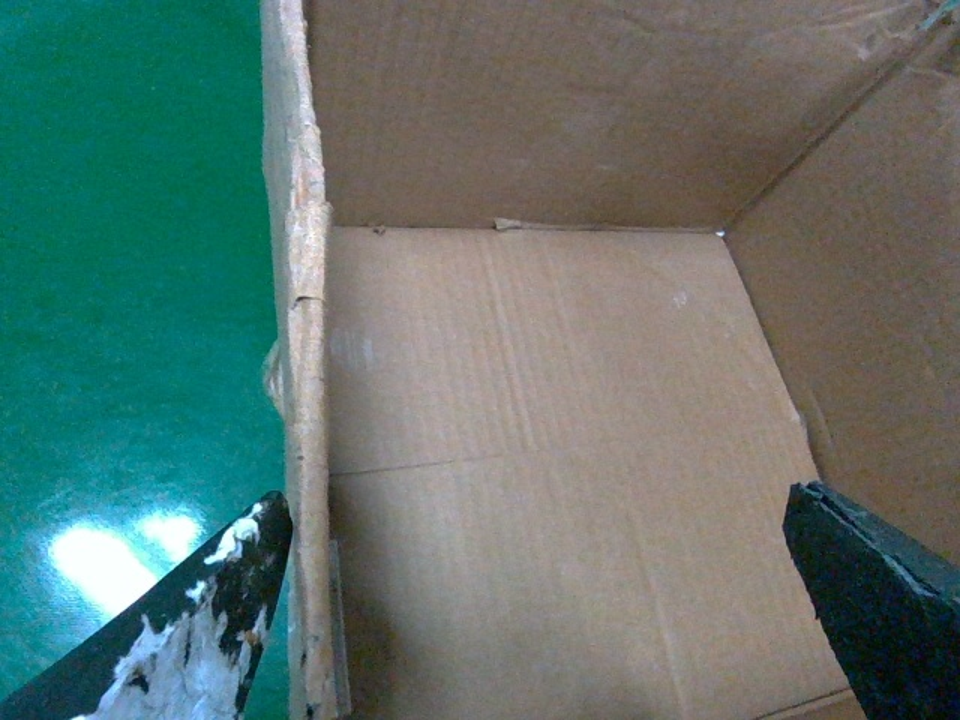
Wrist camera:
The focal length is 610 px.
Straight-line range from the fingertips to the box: 350 mm.
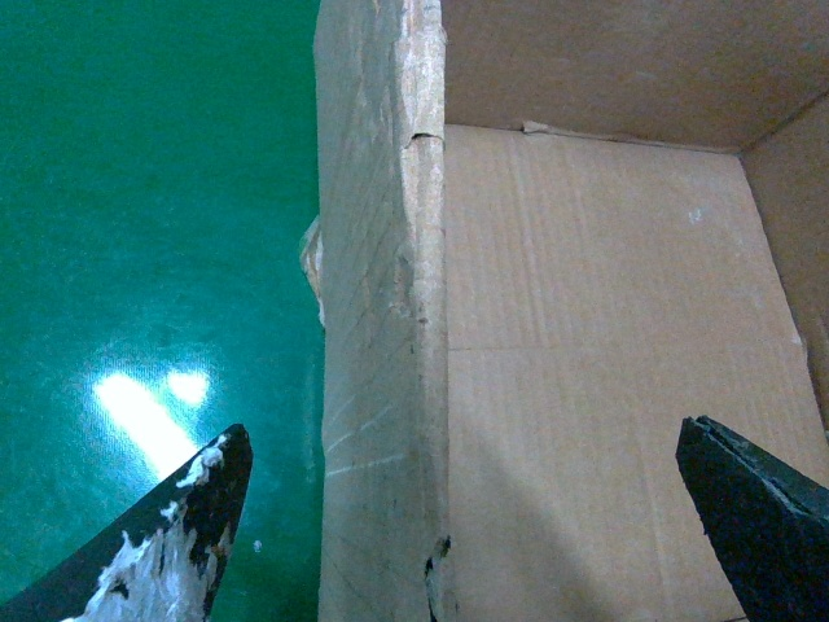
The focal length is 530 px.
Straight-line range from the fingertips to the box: 233 mm.
